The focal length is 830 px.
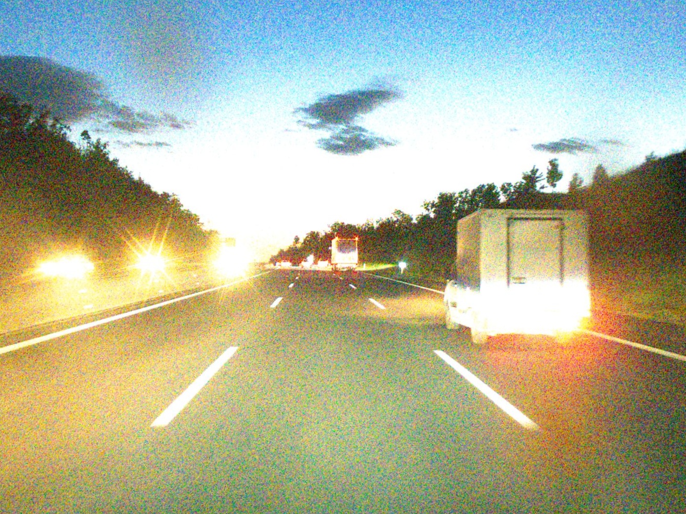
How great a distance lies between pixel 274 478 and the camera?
5.85 meters

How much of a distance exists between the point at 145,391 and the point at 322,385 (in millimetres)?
2056

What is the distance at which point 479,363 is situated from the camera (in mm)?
12245

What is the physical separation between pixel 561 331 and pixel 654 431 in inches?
236

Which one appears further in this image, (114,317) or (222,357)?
(114,317)

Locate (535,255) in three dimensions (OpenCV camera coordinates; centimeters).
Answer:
(311, -2, 1349)

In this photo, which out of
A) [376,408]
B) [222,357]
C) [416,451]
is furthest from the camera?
[222,357]

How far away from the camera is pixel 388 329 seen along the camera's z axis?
17.8 metres

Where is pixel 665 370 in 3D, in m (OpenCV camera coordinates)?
(4.45, 1.50, 11.54)

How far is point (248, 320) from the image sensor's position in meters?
19.8

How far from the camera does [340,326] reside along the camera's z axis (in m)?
18.5

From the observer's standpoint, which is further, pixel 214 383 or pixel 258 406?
pixel 214 383

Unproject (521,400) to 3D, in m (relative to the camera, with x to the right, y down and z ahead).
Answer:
(1.93, 1.48, 9.01)

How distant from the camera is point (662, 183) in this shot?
5316cm

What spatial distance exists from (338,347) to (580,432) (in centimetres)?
726

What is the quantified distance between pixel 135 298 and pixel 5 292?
11135mm

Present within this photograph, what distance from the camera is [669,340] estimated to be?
15.9m

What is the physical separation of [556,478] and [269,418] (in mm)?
3091

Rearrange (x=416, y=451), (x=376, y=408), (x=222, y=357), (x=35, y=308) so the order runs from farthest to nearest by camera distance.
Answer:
(x=35, y=308) → (x=222, y=357) → (x=376, y=408) → (x=416, y=451)

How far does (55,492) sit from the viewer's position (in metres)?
5.35

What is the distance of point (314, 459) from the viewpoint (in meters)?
6.32

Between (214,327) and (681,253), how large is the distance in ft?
82.4

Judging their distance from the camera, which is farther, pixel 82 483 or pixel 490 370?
pixel 490 370
